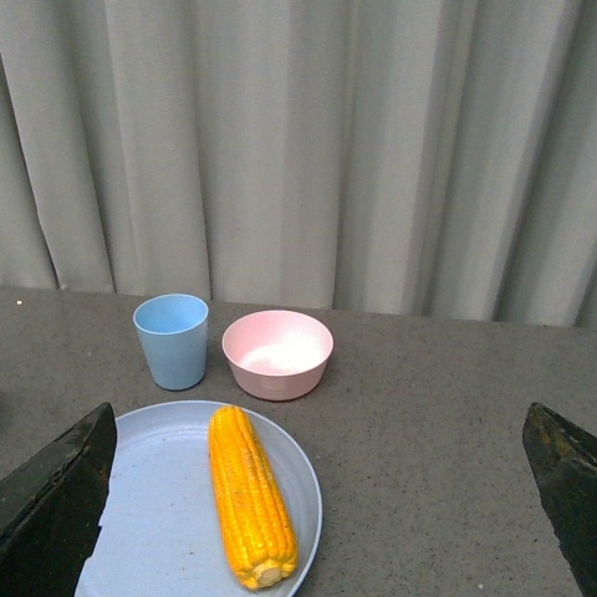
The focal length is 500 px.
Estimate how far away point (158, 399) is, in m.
0.526
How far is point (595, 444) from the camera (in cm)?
8.4
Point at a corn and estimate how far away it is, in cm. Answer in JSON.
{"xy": [250, 499], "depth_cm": 35.7}
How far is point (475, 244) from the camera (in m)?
0.627
